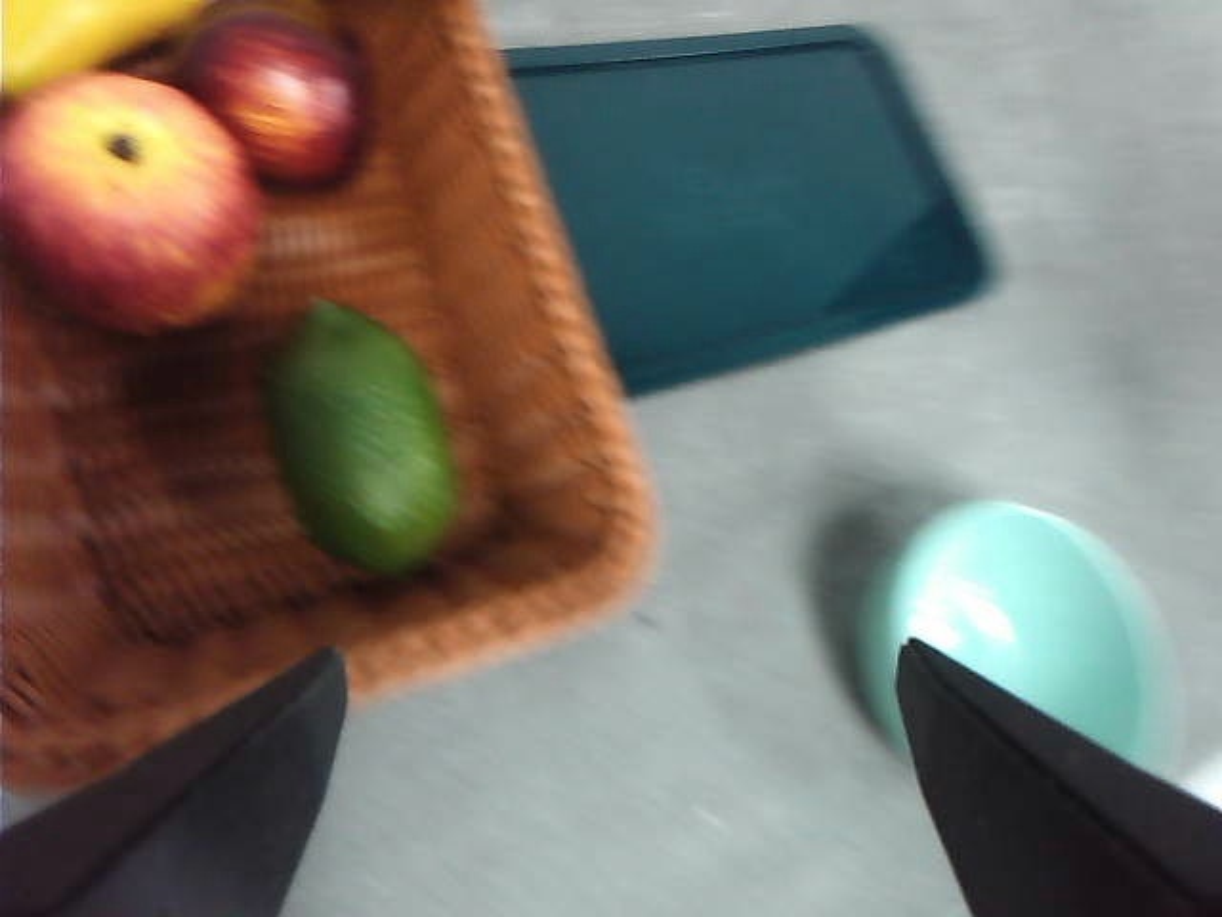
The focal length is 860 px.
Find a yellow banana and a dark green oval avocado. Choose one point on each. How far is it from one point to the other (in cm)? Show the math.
Yellow banana: pixel (77, 29), depth ≈ 27.0 cm
Dark green oval avocado: pixel (361, 440), depth ≈ 25.3 cm
Gap across the image ≈ 16.0 cm
Depth gap = 27.0 - 25.3 = 1.7 cm
Distance = sqrt(gap across the image^2 + depth gap^2) = sqrt(16.0^2 + 1.7^2) = 16.1 cm
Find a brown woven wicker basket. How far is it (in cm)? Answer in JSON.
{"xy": [556, 421], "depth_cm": 29.6}
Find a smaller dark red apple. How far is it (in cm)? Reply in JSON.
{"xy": [279, 92], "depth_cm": 27.4}
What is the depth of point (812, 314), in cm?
40.4
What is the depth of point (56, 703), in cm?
22.3
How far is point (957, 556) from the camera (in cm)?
39.3
